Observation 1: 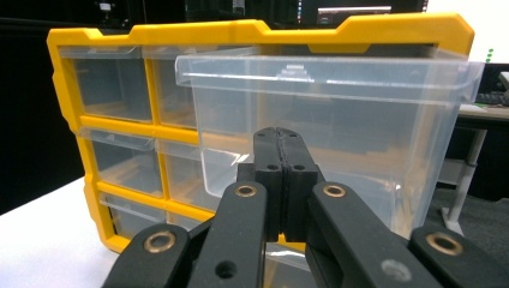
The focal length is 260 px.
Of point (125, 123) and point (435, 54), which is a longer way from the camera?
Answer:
Point (125, 123)
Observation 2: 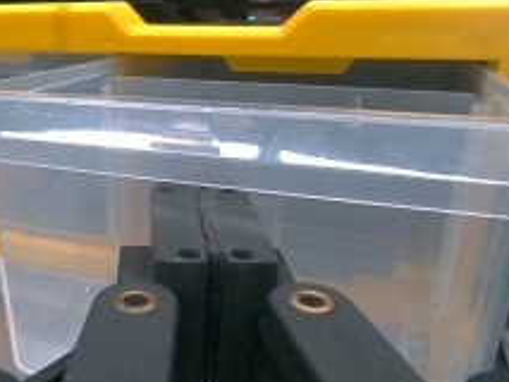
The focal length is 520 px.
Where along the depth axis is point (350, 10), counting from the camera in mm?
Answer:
163 mm
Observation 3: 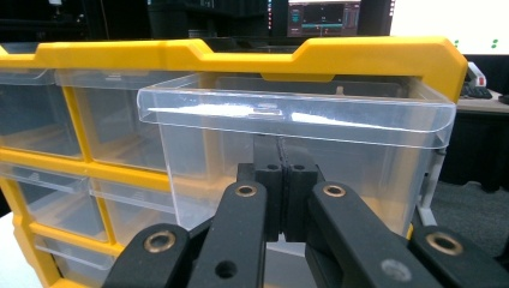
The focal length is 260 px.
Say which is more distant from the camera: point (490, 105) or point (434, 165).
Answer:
Point (434, 165)
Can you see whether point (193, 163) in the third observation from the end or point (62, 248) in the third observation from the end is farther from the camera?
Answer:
Point (62, 248) in the third observation from the end
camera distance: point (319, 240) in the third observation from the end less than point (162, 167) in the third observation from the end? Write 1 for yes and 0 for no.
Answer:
1
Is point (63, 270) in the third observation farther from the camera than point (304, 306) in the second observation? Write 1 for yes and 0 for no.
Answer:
1
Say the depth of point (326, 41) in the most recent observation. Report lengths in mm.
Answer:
126 mm
